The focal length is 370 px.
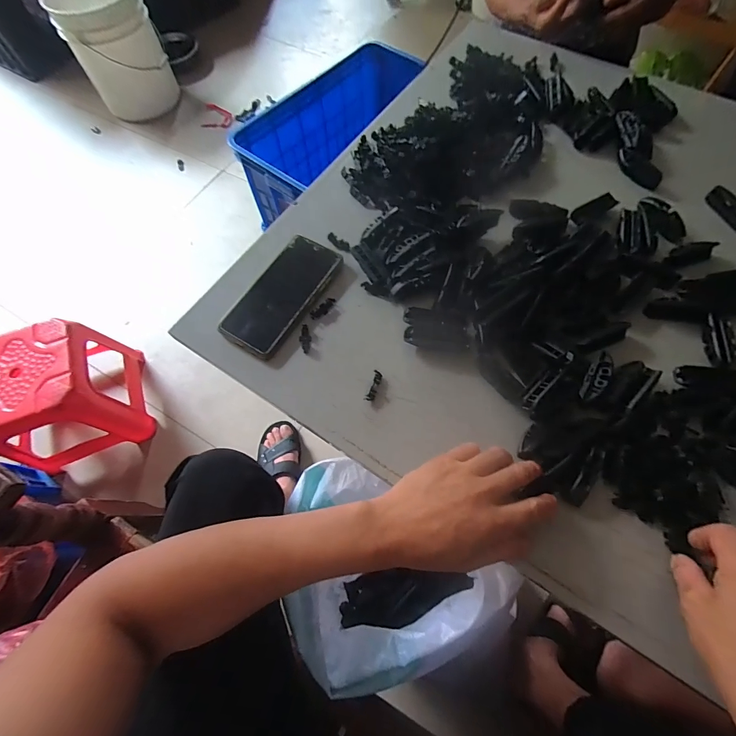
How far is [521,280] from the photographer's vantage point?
1.341 feet

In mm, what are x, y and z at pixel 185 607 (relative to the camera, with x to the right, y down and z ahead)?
(-147, 193, 295)

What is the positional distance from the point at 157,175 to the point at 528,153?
1.25 metres

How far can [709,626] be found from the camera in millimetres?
253

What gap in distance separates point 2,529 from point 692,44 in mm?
1995

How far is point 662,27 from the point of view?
1.16m

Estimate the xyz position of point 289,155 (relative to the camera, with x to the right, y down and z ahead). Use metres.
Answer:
(-0.233, -0.629, 1.087)

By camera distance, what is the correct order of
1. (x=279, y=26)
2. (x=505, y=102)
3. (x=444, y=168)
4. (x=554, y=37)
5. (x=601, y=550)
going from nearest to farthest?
(x=601, y=550), (x=444, y=168), (x=505, y=102), (x=554, y=37), (x=279, y=26)

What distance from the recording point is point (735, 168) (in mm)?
518

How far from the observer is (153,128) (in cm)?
141.1

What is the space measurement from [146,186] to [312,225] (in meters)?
1.07

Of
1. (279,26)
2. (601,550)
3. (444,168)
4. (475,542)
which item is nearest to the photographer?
(475,542)

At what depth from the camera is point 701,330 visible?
41.8 cm

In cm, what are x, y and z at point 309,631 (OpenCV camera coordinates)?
(-6.8, 30.7, 42.6)

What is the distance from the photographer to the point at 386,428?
389 mm

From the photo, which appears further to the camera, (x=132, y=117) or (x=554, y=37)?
(x=132, y=117)

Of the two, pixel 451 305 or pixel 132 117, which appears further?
pixel 132 117

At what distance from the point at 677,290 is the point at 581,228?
0.13m

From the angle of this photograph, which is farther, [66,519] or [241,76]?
[241,76]

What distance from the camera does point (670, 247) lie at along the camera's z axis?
0.46m

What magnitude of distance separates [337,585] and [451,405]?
479 millimetres

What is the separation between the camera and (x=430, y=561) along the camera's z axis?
0.982ft

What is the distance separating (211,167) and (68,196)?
448mm
